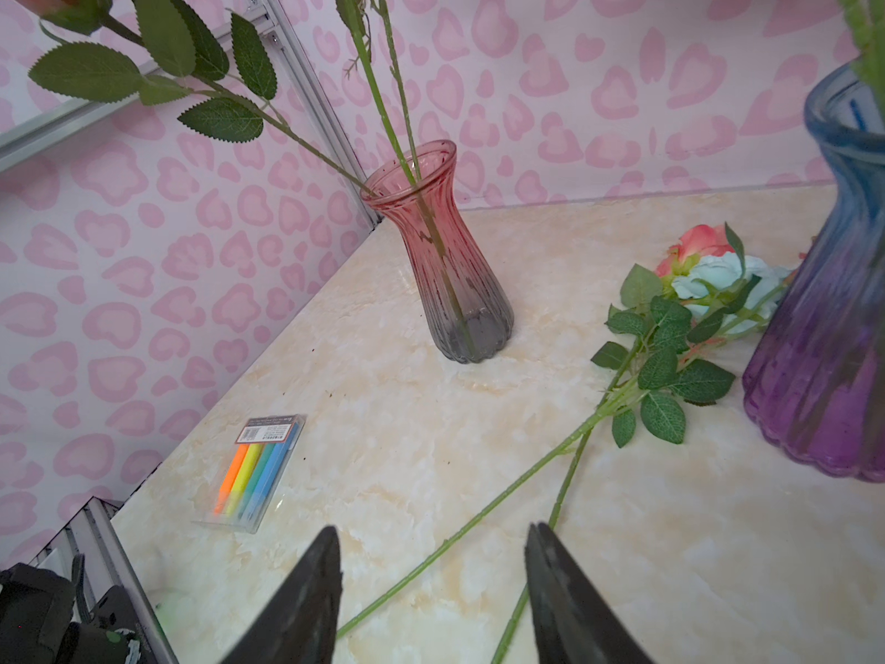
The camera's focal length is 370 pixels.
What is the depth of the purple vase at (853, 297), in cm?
20.2
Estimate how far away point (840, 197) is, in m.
0.177
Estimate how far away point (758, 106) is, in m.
0.429
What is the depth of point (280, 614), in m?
0.066
